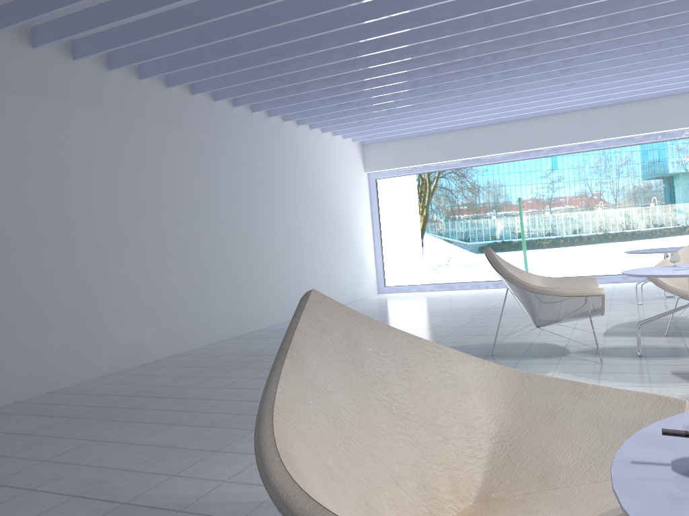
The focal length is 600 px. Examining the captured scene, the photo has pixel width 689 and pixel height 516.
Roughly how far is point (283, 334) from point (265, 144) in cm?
235

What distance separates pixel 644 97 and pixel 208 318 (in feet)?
20.7

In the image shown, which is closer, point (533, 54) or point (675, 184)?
point (533, 54)

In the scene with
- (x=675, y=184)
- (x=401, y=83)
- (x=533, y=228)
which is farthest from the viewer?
(x=533, y=228)

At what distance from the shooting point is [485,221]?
35.0ft

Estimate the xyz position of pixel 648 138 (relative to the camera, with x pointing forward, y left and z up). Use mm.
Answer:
(8062, -4114, 1623)

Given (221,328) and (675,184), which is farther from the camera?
(675,184)

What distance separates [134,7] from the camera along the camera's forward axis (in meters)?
3.86

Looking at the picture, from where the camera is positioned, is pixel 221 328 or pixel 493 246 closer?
pixel 221 328

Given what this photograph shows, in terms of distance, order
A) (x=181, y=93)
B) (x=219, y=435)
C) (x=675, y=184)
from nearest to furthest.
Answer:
1. (x=219, y=435)
2. (x=181, y=93)
3. (x=675, y=184)

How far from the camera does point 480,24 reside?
4.65m

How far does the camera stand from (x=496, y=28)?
494 centimetres

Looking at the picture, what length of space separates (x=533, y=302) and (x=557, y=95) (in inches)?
178

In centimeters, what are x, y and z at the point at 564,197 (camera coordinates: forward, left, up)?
(1010, -372, 103)

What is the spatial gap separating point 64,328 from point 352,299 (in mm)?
5074

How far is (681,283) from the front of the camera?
4.59m

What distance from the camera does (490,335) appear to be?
4976 mm

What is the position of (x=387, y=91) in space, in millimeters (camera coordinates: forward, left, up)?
(6474, -471, 1807)

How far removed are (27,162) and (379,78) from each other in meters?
3.44

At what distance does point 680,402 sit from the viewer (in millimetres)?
1269

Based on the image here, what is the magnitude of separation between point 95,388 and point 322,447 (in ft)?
11.6

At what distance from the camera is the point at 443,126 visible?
8721mm

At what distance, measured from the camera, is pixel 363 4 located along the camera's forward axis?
4.31 m
